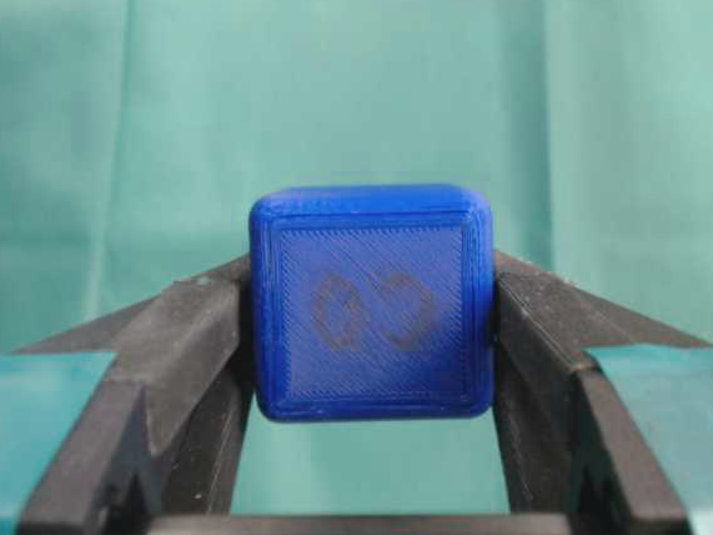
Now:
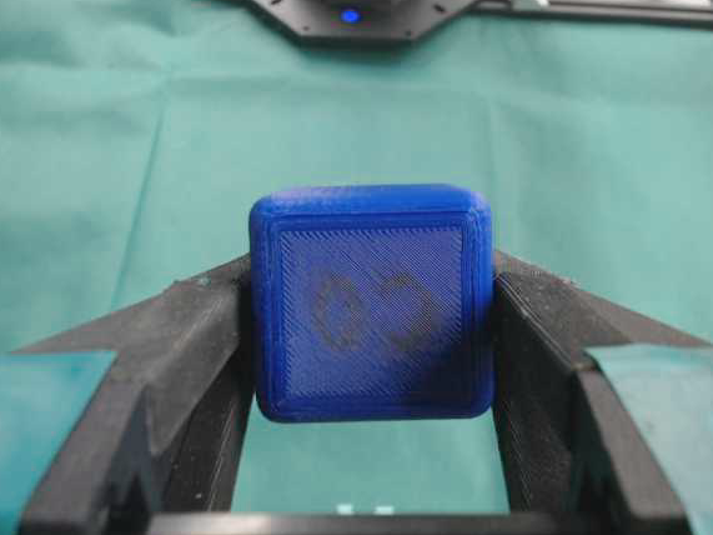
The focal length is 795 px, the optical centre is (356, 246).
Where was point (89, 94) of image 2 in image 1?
out of view
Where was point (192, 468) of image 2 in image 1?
on the gripper
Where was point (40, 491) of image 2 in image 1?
on the gripper
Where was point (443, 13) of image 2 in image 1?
out of view
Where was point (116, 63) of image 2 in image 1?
out of view
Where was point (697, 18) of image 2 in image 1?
out of view
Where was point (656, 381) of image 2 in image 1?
on the gripper
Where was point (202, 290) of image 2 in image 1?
on the gripper
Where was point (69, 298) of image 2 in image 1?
[72, 123]
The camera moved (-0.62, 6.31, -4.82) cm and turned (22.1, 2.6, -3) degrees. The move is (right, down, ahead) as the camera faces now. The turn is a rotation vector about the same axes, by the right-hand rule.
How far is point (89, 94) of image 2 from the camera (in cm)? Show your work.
Same point in image 1: out of view, so can't triangulate
Estimated depth ≈ 58.6 cm
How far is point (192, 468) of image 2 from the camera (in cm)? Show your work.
Same point in image 1: it moves with the camera, so can't triangulate
Estimated depth ≈ 12.5 cm
